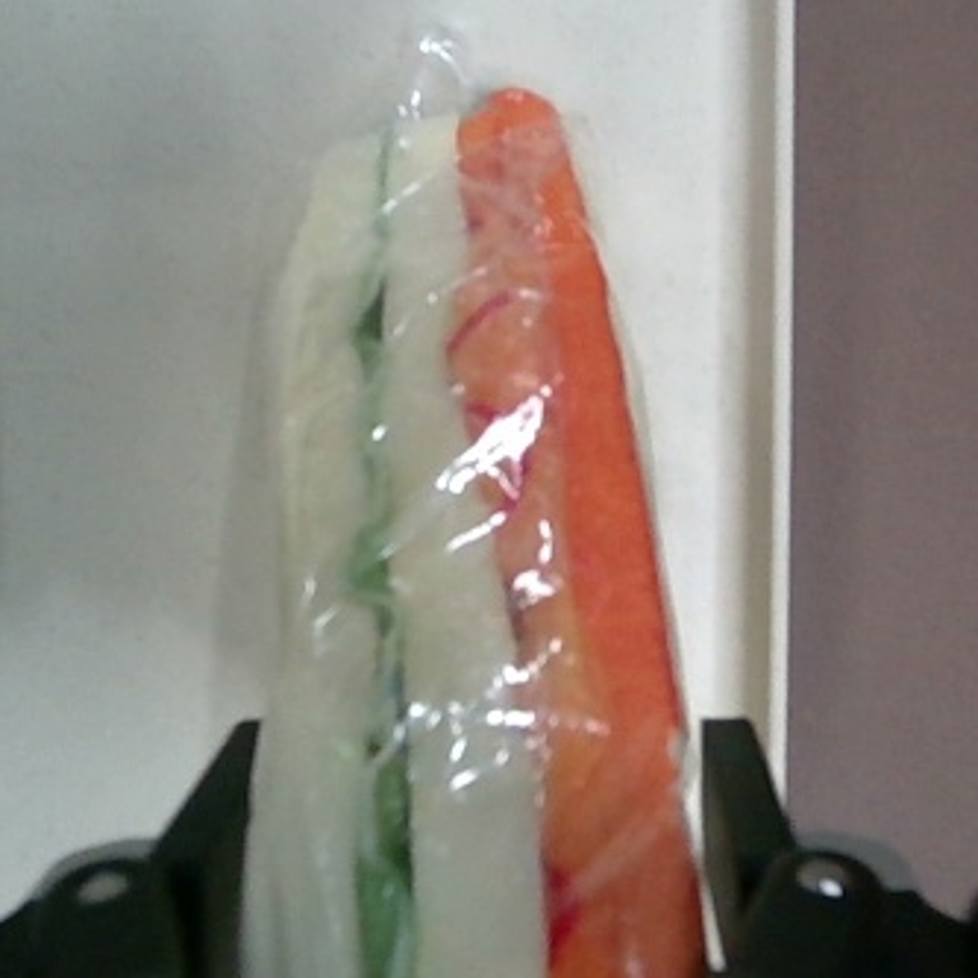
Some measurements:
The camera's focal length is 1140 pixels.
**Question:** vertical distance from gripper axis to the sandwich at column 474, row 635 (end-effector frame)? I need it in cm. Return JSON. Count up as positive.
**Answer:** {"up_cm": 2.5}

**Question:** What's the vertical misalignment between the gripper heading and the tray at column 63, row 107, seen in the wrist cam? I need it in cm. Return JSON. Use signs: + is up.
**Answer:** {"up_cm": 9.2}

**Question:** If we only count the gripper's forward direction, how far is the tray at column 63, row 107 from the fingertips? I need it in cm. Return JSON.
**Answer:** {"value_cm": 4.3}

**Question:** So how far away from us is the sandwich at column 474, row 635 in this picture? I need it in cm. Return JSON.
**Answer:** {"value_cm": 13.1}

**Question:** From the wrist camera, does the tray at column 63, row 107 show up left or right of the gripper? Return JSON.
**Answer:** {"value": "left"}

